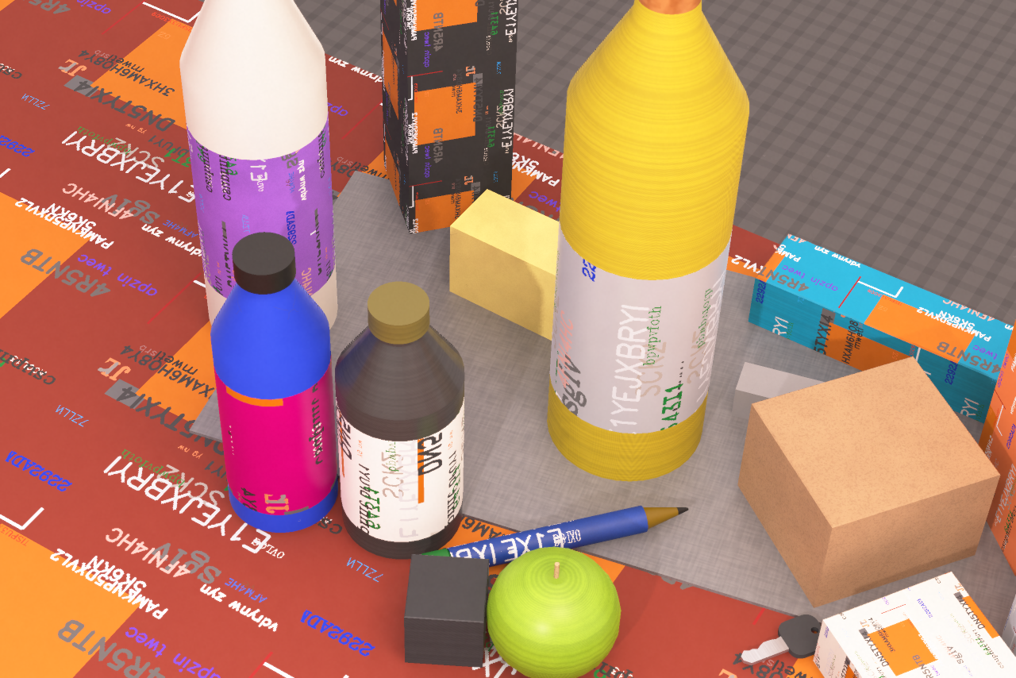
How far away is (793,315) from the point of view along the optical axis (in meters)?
1.157

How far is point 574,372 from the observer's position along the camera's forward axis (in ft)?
3.450

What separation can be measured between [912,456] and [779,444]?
0.068 meters

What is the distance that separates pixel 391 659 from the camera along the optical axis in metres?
1.011

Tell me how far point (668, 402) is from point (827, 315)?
5.55 inches

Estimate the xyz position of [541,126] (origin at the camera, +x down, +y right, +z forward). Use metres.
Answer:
(-0.276, 0.044, 2.588)

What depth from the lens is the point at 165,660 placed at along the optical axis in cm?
100.7

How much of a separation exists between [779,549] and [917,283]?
1.399 meters

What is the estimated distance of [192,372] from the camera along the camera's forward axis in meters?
1.144

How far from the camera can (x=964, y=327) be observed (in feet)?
3.705

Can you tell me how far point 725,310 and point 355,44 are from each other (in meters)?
1.593

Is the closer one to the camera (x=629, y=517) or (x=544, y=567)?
(x=544, y=567)

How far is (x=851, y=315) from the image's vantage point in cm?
113.4

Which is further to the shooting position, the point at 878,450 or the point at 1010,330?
the point at 1010,330

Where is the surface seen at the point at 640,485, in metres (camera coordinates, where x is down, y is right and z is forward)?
(0.080, 0.073, 1.092)

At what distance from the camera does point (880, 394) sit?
105.0 centimetres

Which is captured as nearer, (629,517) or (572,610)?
(572,610)
